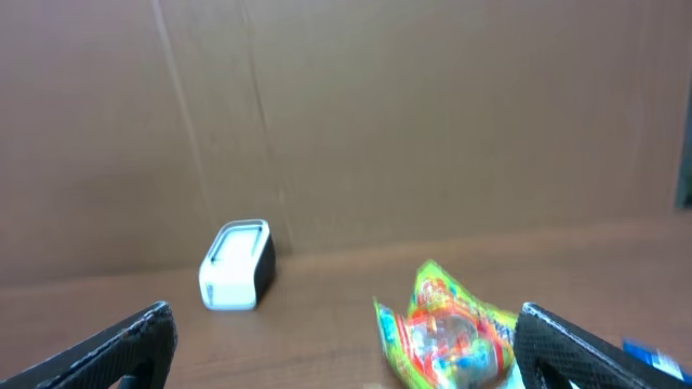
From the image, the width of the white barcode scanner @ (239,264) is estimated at 4.5 in.
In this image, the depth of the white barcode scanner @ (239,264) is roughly 20.5 in.
